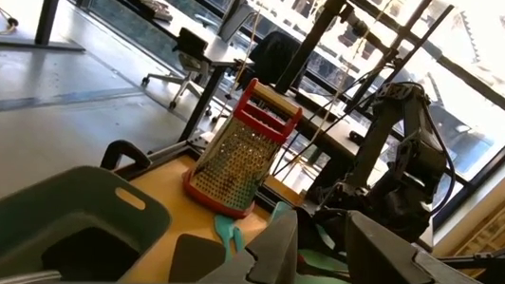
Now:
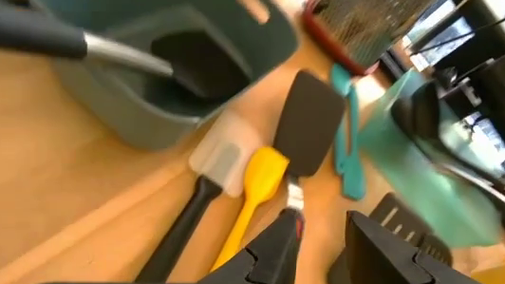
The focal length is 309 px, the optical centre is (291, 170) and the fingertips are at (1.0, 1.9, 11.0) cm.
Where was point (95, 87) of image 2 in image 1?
out of view
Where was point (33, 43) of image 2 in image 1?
out of view
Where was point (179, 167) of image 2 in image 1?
out of view
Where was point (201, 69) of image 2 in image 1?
[92, 261]
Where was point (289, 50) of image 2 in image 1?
[165, 224]
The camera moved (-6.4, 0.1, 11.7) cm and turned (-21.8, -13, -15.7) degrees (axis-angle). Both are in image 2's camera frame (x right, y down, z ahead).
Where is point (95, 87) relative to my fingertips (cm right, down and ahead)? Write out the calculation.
Same point in image 1: out of view, so can't triangulate
Depth by eye ≈ 21.1 cm
Right of the camera ≈ -13.6 cm
Down from the camera ≈ -5.7 cm
Offset = (right, down, depth) − fingertips = (-13.6, -5.7, 21.1) − (1.0, 1.9, 11.0) = (-14.6, -7.6, 10.1) cm
Between the fingers? no
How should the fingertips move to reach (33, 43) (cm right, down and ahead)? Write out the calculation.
Same point in image 1: out of view, so can't triangulate
Depth by eye ≈ 13.1 cm
Right of the camera ≈ -11.1 cm
Down from the camera ≈ -5.5 cm
Offset = (right, down, depth) − fingertips = (-11.1, -5.5, 13.1) − (1.0, 1.9, 11.0) = (-12.1, -7.4, 2.1) cm
Between the fingers? no
